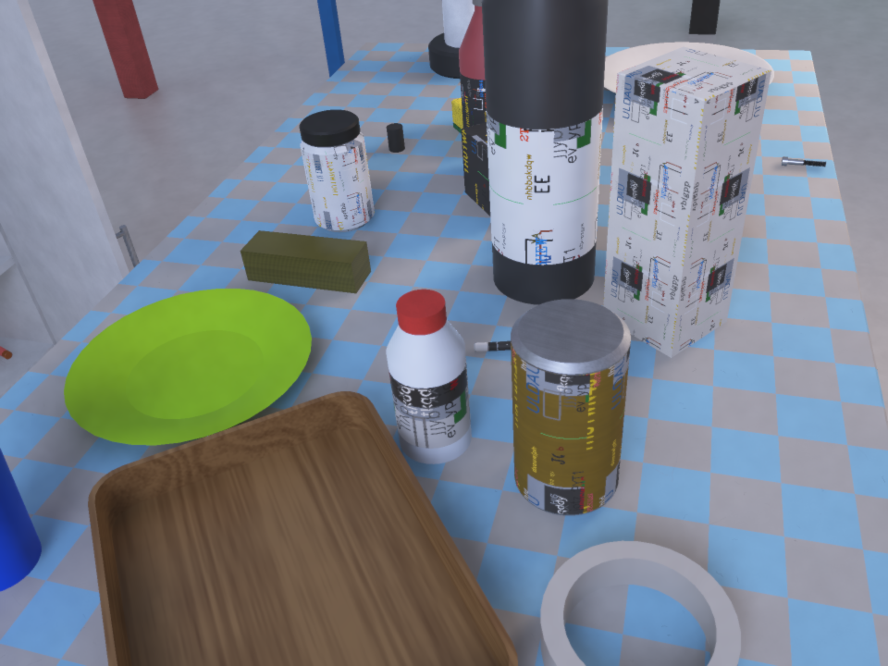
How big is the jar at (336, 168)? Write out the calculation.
Real size ≈ 11.4 cm
Endpoints: (325, 110), (349, 231)
Size in pixels = √((349 - 325)² + (231 - 110)²) = 123 px
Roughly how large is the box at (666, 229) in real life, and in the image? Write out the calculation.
Real size ≈ 21.1 cm
Endpoints: (646, 342), (698, 51)
Size in pixels = √((698 - 646)² + (342 - 51)²) = 296 px
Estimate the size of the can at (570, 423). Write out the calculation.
Real size ≈ 13.2 cm
Endpoints: (570, 299), (570, 514)
Size in pixels = 514 - 299 = 215 px
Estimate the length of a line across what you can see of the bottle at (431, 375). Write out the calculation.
Real size ≈ 4.8 cm
Endpoints: (390, 379), (466, 373)
Size in pixels = √((466 - 390)² + (379 - 373)²) = 76 px
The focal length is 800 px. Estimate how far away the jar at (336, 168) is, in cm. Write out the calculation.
Depth = focal length × real size / size in pixels = 800 × 11.4 / 123 = 74.1 cm
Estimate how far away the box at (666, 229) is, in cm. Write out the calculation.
Depth = focal length × real size / size in pixels = 800 × 21.1 / 296 = 57.0 cm
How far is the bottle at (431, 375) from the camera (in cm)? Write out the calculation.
Depth = focal length × real size / size in pixels = 800 × 4.8 / 76 = 50.5 cm
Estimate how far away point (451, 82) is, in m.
1.08
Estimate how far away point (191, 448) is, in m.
0.52
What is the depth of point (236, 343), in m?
0.65
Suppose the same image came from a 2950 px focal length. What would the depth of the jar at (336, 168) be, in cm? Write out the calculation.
Depth = focal length × real size / size in pixels = 2950 × 11.4 / 123 = 273.4 cm
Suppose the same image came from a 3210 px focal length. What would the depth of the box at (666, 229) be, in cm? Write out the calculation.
Depth = focal length × real size / size in pixels = 3210 × 21.1 / 296 = 228.8 cm
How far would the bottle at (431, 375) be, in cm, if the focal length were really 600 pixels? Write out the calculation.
Depth = focal length × real size / size in pixels = 600 × 4.8 / 76 = 37.9 cm
